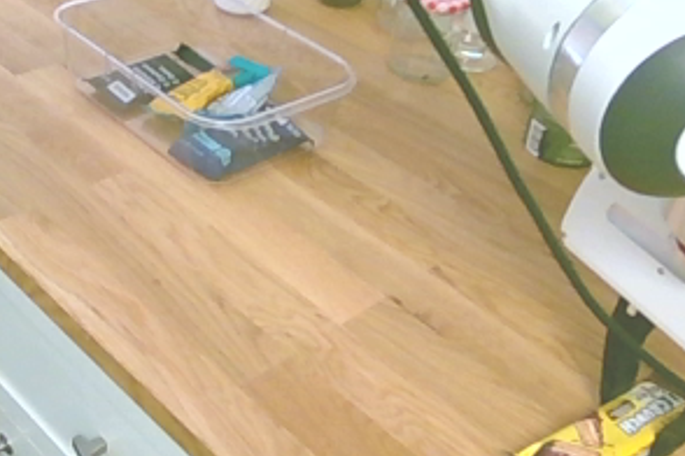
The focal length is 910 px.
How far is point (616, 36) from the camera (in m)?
0.38
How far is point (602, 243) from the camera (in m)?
0.56
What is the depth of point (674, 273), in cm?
51.5
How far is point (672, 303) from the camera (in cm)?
52.2
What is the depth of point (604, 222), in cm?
55.4
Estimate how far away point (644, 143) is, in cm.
37.1
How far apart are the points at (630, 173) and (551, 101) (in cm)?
5.4
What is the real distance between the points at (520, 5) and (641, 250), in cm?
18.5
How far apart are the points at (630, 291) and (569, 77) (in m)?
0.20
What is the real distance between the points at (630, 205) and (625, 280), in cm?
4.7
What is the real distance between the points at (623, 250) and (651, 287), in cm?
2.7
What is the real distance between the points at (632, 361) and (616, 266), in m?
0.07
